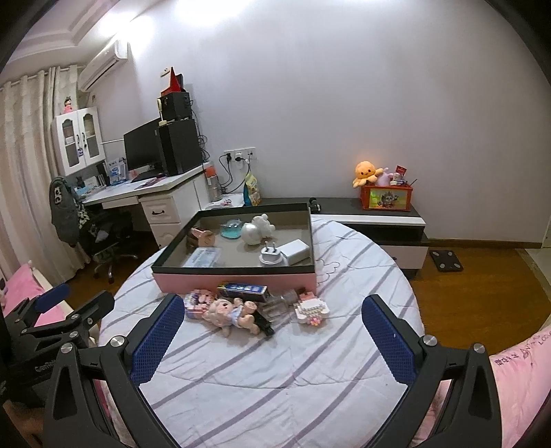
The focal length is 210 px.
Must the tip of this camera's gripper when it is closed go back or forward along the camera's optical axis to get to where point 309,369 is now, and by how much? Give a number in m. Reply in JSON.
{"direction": "forward", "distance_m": 0.078}

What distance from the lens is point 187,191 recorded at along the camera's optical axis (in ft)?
4.240

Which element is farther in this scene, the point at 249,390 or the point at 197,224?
the point at 197,224

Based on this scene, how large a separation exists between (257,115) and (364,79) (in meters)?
0.777

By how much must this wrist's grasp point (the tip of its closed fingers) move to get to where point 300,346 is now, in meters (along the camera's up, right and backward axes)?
(-0.099, 0.035, -0.109)

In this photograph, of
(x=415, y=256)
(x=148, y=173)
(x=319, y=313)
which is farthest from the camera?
(x=148, y=173)

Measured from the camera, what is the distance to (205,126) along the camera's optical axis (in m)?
1.406

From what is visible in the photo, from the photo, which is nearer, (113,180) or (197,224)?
(197,224)

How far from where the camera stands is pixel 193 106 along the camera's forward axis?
1334mm

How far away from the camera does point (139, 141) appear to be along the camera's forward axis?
4.593 ft

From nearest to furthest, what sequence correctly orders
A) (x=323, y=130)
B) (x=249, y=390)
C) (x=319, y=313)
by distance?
(x=249, y=390) < (x=319, y=313) < (x=323, y=130)

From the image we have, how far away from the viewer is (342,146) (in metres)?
1.269

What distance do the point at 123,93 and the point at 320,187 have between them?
82.82 inches

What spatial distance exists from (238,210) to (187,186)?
944 mm

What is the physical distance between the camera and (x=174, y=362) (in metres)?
0.225

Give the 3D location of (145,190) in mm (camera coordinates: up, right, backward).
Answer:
(292, -805, -1159)

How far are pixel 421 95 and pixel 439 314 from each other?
4.581ft

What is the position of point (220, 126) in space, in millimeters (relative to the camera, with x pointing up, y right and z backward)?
(808, -376, -1384)

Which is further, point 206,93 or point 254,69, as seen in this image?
point 206,93

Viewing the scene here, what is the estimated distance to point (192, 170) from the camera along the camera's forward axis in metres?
1.360

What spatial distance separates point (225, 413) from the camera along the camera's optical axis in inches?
6.51

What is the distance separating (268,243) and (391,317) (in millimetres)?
376

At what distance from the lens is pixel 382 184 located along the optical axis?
3.732ft

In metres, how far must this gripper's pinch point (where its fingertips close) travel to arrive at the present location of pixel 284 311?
0.179

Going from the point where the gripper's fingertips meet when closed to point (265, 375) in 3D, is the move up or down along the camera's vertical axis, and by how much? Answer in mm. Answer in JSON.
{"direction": "down", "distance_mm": 124}

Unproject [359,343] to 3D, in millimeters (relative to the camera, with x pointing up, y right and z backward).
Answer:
(-132, 109, -224)

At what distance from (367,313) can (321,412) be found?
0.491 feet
